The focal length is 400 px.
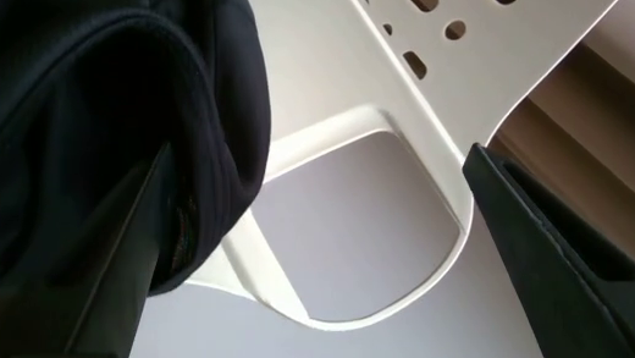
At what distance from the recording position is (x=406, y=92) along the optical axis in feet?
0.946

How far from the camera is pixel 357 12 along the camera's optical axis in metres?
0.302

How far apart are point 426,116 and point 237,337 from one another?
50.8 cm

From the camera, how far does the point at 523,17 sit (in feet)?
0.875

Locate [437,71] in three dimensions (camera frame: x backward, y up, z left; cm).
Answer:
(-28.6, 7.6, -8.5)

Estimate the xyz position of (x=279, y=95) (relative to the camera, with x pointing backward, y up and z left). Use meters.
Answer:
(-0.280, 0.059, 0.027)

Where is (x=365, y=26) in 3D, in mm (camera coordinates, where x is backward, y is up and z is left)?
(-299, 115, -36)

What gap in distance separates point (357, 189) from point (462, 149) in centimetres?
40.6

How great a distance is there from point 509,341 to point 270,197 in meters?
0.426

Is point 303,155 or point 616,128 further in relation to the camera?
point 616,128

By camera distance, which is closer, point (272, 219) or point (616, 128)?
point (616, 128)

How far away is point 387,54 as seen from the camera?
29.4 centimetres

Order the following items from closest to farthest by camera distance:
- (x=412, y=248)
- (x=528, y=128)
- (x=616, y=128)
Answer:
1. (x=616, y=128)
2. (x=528, y=128)
3. (x=412, y=248)

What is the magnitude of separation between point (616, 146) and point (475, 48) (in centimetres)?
21.6

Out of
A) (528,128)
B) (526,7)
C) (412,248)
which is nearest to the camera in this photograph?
(526,7)

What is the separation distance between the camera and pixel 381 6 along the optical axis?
300mm

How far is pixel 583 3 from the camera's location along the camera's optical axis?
25.0 cm

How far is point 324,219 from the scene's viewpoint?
670mm

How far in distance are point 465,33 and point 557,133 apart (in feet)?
0.768

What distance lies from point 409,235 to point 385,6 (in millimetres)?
415

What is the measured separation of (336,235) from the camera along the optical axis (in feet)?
2.160

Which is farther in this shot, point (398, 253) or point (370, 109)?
point (398, 253)

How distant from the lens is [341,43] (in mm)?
297
